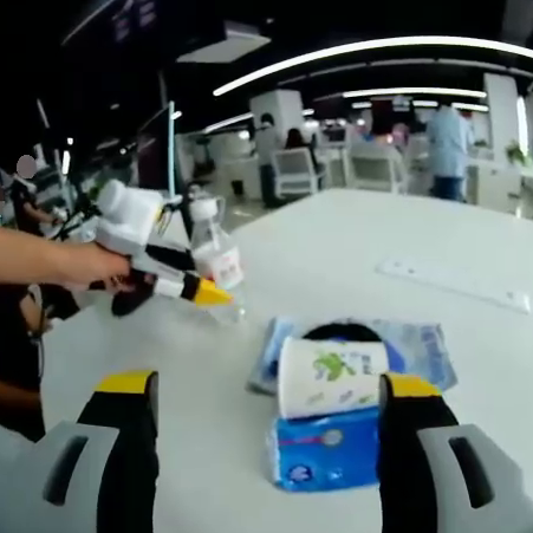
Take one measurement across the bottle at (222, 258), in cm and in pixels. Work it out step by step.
Real span: about 5.8 cm
Opposite edges: (196, 267), (239, 253)
Span in pixels = sqrt((239 - 196)^2 + (267 - 253)^2) = 45 px
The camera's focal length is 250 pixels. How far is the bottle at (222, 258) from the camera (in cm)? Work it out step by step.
Distance from the camera = focal length * real span / span in pixels = 250 * 5.8 / 45 = 32.2 cm
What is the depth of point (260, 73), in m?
3.638
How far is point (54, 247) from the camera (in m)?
0.207
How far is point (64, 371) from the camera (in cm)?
28.5
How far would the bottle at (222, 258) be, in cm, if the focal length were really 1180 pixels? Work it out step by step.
Distance from the camera = focal length * real span / span in pixels = 1180 * 5.8 / 45 = 152.1 cm
